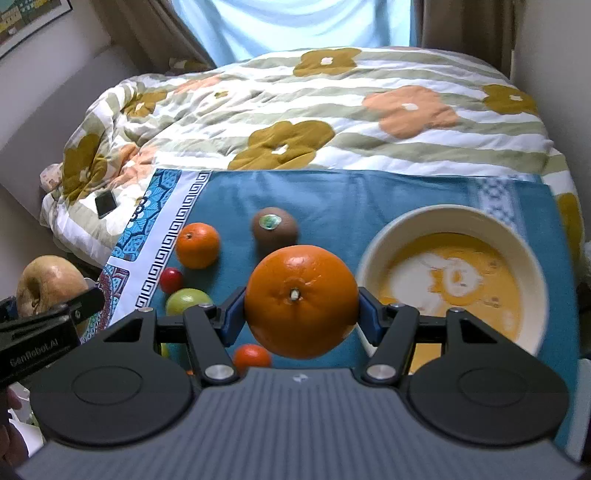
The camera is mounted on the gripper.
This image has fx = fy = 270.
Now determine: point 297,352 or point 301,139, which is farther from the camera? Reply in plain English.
The more distant is point 301,139.
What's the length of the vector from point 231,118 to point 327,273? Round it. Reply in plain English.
Roughly 36 in in a straight line.
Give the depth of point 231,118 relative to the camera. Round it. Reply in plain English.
35 in or so.
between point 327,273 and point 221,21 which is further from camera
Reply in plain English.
Looks like point 221,21.
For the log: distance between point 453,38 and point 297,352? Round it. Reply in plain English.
Around 58 in.
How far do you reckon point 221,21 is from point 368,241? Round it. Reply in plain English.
Roughly 64 in.
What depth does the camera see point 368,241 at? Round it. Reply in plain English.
Close to 12 in.
